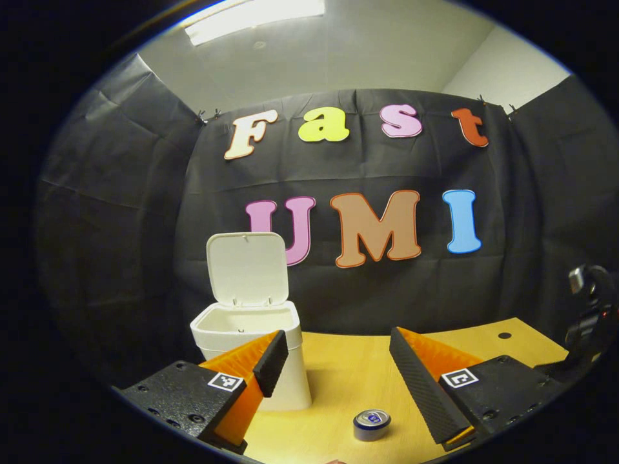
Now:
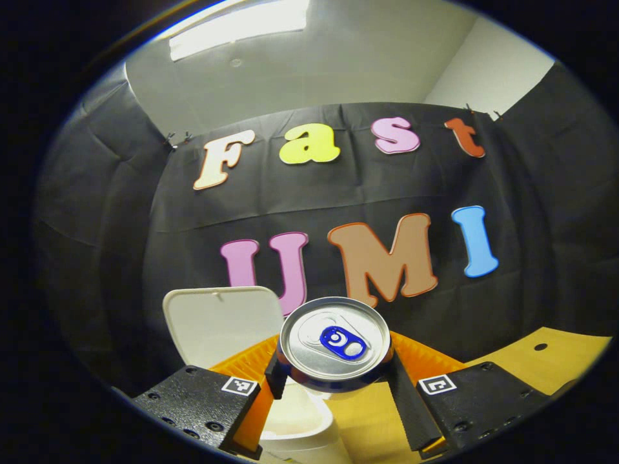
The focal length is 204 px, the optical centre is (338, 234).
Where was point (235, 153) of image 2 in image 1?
[261, 130]
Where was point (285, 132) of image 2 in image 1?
[304, 113]
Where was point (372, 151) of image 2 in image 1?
[378, 134]
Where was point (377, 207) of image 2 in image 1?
[375, 181]
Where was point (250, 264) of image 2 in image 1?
[268, 221]
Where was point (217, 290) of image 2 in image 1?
[244, 233]
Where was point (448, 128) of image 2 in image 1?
[454, 117]
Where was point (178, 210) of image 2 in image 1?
[210, 175]
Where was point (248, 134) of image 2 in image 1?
[271, 113]
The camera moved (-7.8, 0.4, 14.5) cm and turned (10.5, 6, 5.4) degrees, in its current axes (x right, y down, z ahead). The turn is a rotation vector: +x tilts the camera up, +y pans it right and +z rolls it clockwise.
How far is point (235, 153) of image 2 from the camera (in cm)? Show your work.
Match in image 1: (261, 130)
Lens distortion: too large to triangulate
Depth by eye ≈ 71.3 cm
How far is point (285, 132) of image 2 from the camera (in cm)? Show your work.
Match in image 1: (304, 113)
Lens distortion: too large to triangulate
Depth by eye ≈ 74.1 cm
